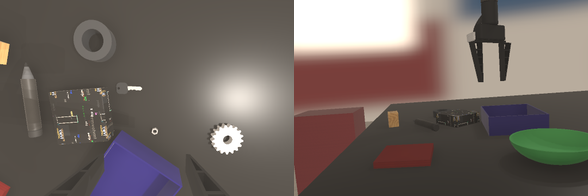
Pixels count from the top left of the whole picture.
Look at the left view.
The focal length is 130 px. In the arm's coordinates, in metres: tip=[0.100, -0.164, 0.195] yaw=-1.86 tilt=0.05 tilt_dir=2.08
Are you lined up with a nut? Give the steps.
Nut: pixel (154, 133)
Spot straight below the gripper: (152, 125)
Error right in the picture: about 0.005 m
Error up in the picture: about -0.011 m
Picture right, in the arm's axes = (cos(yaw), sin(yaw)) = (cos(-1.86), sin(-1.86)) = (-0.285, -0.958)
Picture up, in the arm's axes = (-sin(yaw), cos(yaw)) = (0.958, -0.285)
Move = error right * picture right + error up * picture up = 0.005 * (-0.285, -0.958) + (-0.011) * (0.958, -0.285) = (-0.012, -0.002) m
Goal = tip + move = (0.100, -0.164) + (-0.012, -0.002) = (0.088, -0.166) m
Distance to move = sqrt((-0.012)^2 + (-0.002)^2) = 0.012 m
Lined up (within 0.02 m)? 0.012 < 0.02, so yes
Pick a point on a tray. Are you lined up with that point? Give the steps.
Tray: pixel (135, 172)
Spot straight below the gripper: (152, 125)
Error right in the picture: about -0.029 m
Error up in the picture: about -0.086 m
Picture right, in the arm's axes = (cos(yaw), sin(yaw)) = (cos(-1.86), sin(-1.86)) = (-0.285, -0.958)
Picture up, in the arm's axes = (-sin(yaw), cos(yaw)) = (0.958, -0.285)
Move = error right * picture right + error up * picture up = -0.029 * (-0.285, -0.958) + (-0.086) * (0.958, -0.285) = (-0.074, 0.052) m
Goal = tip + move = (0.100, -0.164) + (-0.074, 0.052) = (0.026, -0.112) m
Distance to move = sqrt((-0.074)^2 + 0.052^2) = 0.090 m
Lined up (within 0.02 m)? 0.090 >= 0.02, so no
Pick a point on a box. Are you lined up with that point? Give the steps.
Box: pixel (82, 115)
Spot straight below the gripper: (152, 125)
Error right in the picture: about -0.103 m
Error up in the picture: about 0.024 m
Picture right, in the arm's axes = (cos(yaw), sin(yaw)) = (cos(-1.86), sin(-1.86)) = (-0.285, -0.958)
Picture up, in the arm's axes = (-sin(yaw), cos(yaw)) = (0.958, -0.285)
Move = error right * picture right + error up * picture up = -0.103 * (-0.285, -0.958) + 0.024 * (0.958, -0.285) = (0.052, 0.092) m
Goal = tip + move = (0.100, -0.164) + (0.052, 0.092) = (0.152, -0.072) m
Distance to move = sqrt(0.052^2 + 0.092^2) = 0.106 m
Lined up (within 0.02 m)? 0.106 >= 0.02, so no
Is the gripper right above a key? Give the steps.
Key: pixel (126, 88)
Spot straight below the gripper: (152, 125)
Error right in the picture: about -0.043 m
Error up in the picture: about 0.063 m
Picture right, in the arm's axes = (cos(yaw), sin(yaw)) = (cos(-1.86), sin(-1.86)) = (-0.285, -0.958)
Picture up, in the arm's axes = (-sin(yaw), cos(yaw)) = (0.958, -0.285)
Move = error right * picture right + error up * picture up = -0.043 * (-0.285, -0.958) + 0.063 * (0.958, -0.285) = (0.073, 0.023) m
Goal = tip + move = (0.100, -0.164) + (0.073, 0.023) = (0.173, -0.141) m
Distance to move = sqrt(0.073^2 + 0.023^2) = 0.077 m
Lined up (within 0.02 m)? 0.077 >= 0.02, so no
